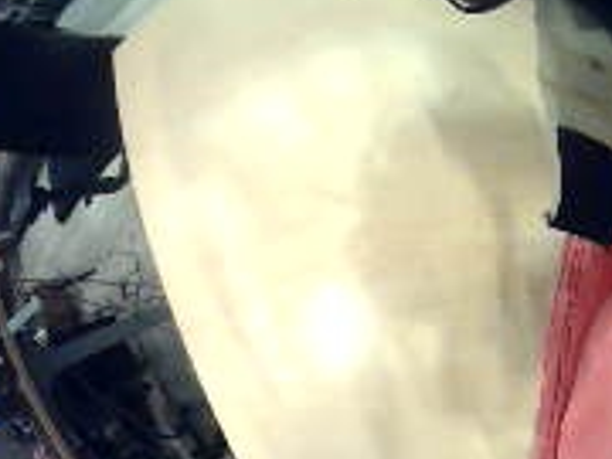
Which is nearer to us in this shot, the point at column 158, row 334 or the point at column 314, row 375? -> The point at column 314, row 375.
Which is nearer to us in this shot, the point at column 406, row 419 or the point at column 90, row 219? -> The point at column 406, row 419.
Which is nearer to us in this shot, the point at column 491, row 192 or the point at column 297, row 266? -> The point at column 491, row 192.
What's the camera's distance to the point at column 351, row 158? -> About 14.8 centimetres.
I want to know how far the point at column 406, row 419 is from the point at column 314, row 375. -> About 6.9 centimetres.
